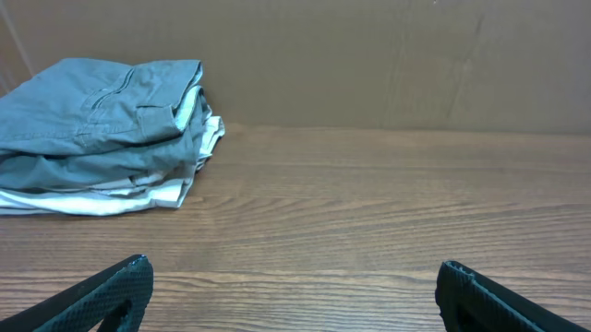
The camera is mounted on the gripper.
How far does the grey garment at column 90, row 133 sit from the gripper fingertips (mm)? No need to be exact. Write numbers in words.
Three hundred forty-three millimetres
